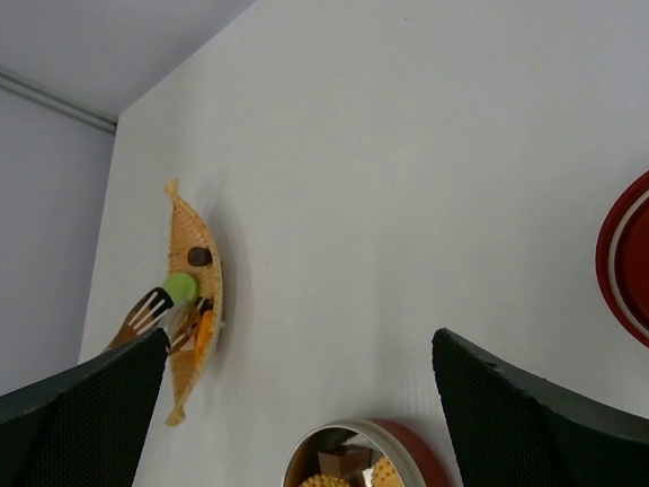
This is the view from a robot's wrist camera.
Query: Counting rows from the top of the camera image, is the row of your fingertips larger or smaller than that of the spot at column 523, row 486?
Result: Smaller.
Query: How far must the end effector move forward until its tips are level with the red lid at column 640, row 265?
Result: Around 7.6 centimetres.
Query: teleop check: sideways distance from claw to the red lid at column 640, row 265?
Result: 18.5 centimetres right.
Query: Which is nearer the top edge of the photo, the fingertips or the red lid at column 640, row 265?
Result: The red lid at column 640, row 265.
